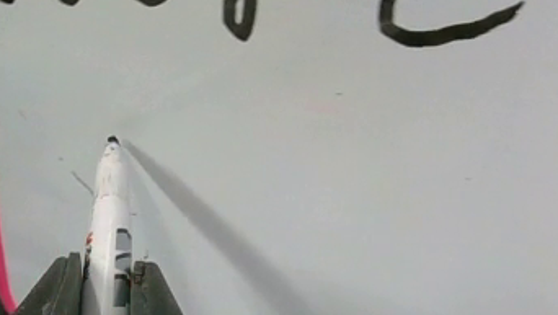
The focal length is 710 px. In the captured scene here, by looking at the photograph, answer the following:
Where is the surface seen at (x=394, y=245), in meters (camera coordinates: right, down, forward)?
(0.027, 0.022, 0.184)

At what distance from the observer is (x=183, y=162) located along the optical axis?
0.624 feet

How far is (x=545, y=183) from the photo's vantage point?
164 millimetres

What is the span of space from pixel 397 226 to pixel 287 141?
3.4cm

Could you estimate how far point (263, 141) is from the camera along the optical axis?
0.588ft

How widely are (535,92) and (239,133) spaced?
0.217ft

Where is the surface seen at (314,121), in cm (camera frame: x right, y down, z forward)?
(0.7, -0.8, 17.2)

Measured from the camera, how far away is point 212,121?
180mm

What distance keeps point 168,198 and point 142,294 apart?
0.264 feet

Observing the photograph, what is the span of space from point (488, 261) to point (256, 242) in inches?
2.29

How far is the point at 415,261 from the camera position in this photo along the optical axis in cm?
18.5

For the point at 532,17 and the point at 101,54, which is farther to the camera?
the point at 101,54

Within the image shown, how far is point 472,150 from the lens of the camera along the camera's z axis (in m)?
0.16

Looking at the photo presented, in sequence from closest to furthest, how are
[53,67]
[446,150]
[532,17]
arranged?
[532,17] < [446,150] < [53,67]

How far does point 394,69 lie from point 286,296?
0.255 ft

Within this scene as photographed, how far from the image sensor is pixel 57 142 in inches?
7.90

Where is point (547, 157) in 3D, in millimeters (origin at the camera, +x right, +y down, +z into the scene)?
(54, 0, 160)

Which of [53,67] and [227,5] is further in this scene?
[53,67]

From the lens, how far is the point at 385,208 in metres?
0.18

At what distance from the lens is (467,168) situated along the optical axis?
167 millimetres

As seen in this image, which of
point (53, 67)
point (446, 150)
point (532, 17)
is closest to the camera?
point (532, 17)

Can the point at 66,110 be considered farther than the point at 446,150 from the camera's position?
Yes
